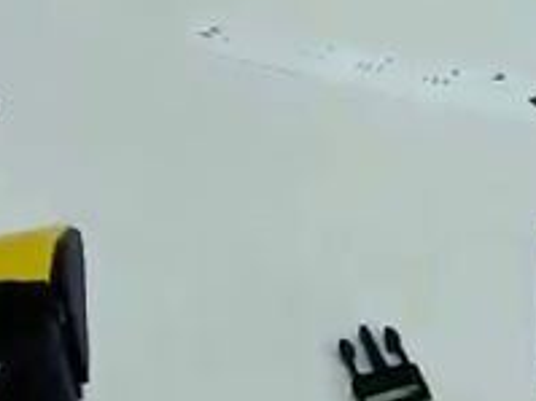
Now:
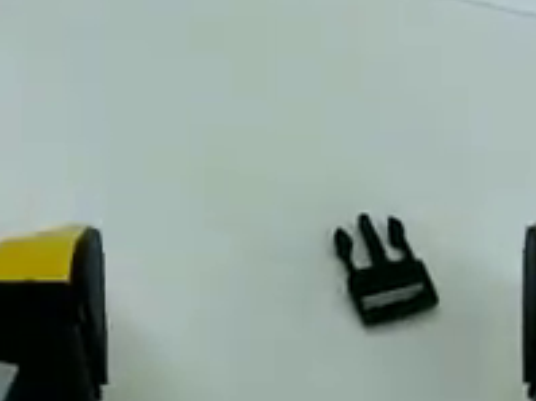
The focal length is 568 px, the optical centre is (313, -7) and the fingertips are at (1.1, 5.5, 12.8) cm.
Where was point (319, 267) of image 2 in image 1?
[323, 373]
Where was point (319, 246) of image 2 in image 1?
[323, 354]
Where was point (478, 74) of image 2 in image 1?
[464, 185]
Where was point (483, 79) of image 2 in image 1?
[469, 190]
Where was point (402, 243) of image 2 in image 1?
[398, 349]
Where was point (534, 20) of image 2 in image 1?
[517, 126]
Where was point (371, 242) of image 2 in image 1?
[371, 350]
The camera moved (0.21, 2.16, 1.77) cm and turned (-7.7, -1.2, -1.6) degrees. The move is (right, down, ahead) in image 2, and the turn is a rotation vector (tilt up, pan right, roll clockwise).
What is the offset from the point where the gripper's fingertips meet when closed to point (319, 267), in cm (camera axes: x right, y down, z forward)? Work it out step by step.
Same point in image 1: (323, 373)
Lens distortion: too large to triangulate
Estimated depth ≈ 13.8 cm
Right of the camera ≈ 0.2 cm
Down from the camera ≈ 7.3 cm
Offset = (right, down, depth) - fingertips = (0.2, 7.3, 13.8) - (1.1, 5.5, 12.8) = (-0.9, 1.8, 1.0) cm
Between the fingers? maybe
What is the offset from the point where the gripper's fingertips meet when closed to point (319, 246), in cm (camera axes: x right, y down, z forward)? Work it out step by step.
Same point in image 1: (323, 354)
Lens distortion: too large to triangulate
Estimated depth ≈ 14.6 cm
Right of the camera ≈ 0.2 cm
Down from the camera ≈ 7.0 cm
Offset = (right, down, depth) - fingertips = (0.2, 7.0, 14.6) - (1.1, 5.5, 12.8) = (-0.9, 1.5, 1.8) cm
Between the fingers? no
